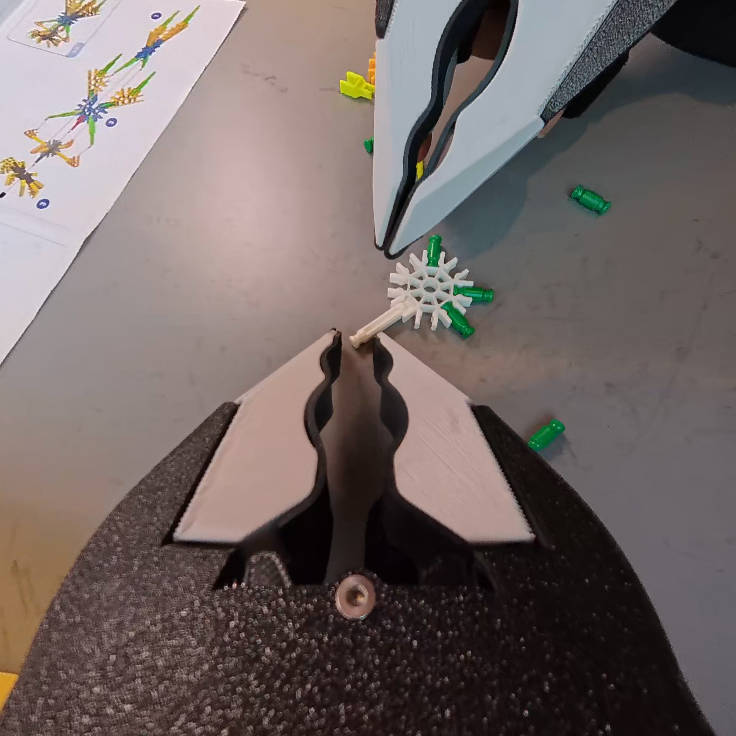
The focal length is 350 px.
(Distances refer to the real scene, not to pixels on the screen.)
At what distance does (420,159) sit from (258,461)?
0.549 feet

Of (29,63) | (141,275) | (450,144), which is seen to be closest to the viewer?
(450,144)

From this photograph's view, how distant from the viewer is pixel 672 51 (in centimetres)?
20.3

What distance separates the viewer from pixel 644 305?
158mm

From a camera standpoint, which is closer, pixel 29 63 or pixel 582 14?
pixel 582 14

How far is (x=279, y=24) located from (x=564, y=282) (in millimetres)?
235

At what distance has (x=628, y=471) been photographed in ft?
0.452

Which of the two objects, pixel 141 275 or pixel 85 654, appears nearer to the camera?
pixel 85 654

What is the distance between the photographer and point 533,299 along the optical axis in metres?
0.161

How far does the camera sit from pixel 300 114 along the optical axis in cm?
20.0

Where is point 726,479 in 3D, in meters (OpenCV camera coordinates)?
(0.136, 0.043, 0.135)

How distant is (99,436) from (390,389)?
0.432 feet

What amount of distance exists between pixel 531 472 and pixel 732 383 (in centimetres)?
13.4

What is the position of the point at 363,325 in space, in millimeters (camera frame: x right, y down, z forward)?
(-2, -19, 161)

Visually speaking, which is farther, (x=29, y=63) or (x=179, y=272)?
(x=29, y=63)

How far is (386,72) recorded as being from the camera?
11.9 centimetres

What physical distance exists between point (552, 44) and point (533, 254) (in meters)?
0.079

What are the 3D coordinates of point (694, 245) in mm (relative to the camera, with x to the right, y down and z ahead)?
(151, -56, 166)

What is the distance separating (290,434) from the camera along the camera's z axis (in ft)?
0.281

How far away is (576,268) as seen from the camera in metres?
0.165

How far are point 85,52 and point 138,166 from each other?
0.105 metres

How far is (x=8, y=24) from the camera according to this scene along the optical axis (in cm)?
23.0

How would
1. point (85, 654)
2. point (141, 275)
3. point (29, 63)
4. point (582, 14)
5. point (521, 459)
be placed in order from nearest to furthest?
point (85, 654) → point (521, 459) → point (582, 14) → point (141, 275) → point (29, 63)
